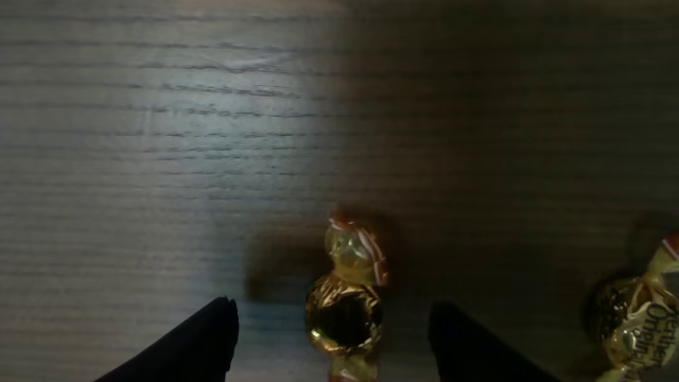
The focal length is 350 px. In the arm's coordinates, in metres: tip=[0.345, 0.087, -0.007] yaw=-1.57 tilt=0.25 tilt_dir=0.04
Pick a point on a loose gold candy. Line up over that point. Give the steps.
Loose gold candy: at (345, 306)
Spot straight below the gripper: (338, 301)
Gap right in the picture: about 0.002 m
Gap up in the picture: about 0.002 m
Picture right, in the arm's axes = (cos(yaw), sin(yaw)) = (cos(-1.57), sin(-1.57)) = (0.001, -1.000)
Picture up, in the arm's axes = (-sin(yaw), cos(yaw)) = (1.000, 0.001)
Move = gap right * picture right + gap up * picture up = 0.002 * (0.001, -1.000) + 0.002 * (1.000, 0.001) = (0.002, -0.002) m
Goal = tip + move = (0.345, 0.087) + (0.002, -0.002) = (0.347, 0.085) m
Length of the move = sqrt(0.002^2 + (-0.002)^2) = 0.003 m
Already lined up (within 0.02 m)? 0.003 < 0.02, so yes
